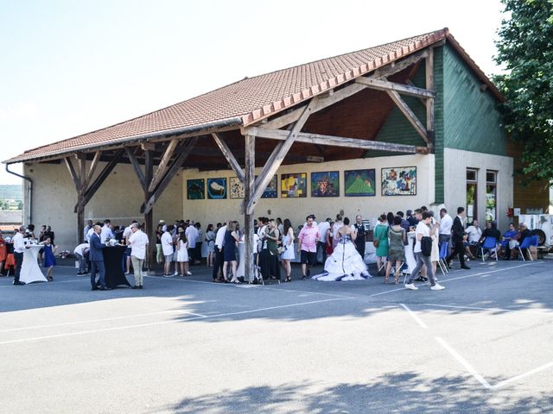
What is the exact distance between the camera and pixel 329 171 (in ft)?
69.9

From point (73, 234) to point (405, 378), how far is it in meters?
20.6

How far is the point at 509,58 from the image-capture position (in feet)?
73.0

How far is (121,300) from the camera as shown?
11.7 metres

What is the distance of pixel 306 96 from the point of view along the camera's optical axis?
14062 mm

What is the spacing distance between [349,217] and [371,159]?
214 cm

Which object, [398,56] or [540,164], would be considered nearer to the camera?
[398,56]

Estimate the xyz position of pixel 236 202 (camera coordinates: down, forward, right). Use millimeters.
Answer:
(-199, 24672, -1685)

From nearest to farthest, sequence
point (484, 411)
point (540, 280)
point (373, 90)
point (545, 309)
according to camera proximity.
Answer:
1. point (484, 411)
2. point (545, 309)
3. point (540, 280)
4. point (373, 90)

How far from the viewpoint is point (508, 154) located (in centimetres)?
2231

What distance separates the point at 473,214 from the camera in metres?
20.6

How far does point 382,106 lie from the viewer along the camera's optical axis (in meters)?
19.9

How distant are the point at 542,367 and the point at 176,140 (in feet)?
37.9

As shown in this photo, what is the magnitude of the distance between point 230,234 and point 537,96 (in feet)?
40.2

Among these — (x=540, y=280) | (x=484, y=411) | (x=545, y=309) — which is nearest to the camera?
(x=484, y=411)

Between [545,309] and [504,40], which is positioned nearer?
[545,309]

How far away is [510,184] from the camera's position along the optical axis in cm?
2225

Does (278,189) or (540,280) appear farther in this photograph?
(278,189)

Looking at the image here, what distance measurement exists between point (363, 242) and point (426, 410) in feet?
40.4

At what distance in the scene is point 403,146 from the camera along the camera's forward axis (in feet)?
59.3

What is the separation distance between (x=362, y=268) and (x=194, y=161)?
1218cm

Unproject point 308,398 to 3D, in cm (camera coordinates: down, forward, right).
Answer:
(169, 517, 28)

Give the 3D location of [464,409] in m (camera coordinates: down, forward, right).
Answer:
(1.68, 4.88, 1.56)
